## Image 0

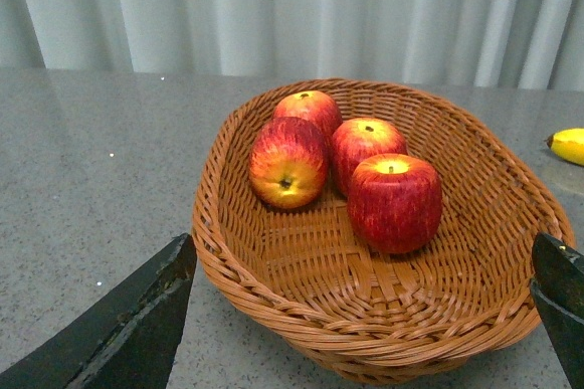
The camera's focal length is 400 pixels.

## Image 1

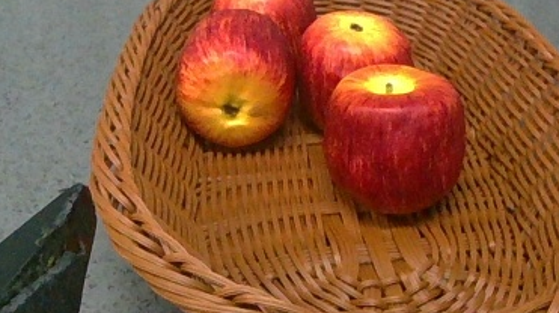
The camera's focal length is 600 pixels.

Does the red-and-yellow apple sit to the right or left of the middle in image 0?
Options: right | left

right

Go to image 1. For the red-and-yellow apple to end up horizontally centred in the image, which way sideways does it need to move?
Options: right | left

left

